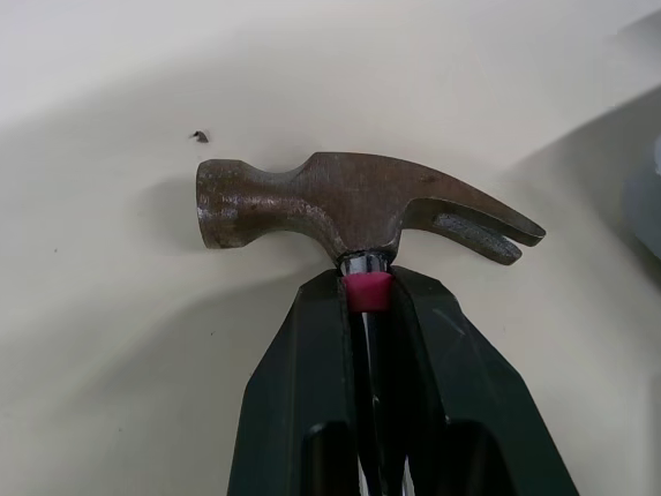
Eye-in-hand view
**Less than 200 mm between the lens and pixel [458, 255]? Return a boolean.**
true

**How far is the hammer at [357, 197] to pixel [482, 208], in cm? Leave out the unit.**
2.8

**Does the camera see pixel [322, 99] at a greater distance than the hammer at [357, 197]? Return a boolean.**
true

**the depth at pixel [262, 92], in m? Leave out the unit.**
0.131

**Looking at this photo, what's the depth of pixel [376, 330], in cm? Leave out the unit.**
8.6

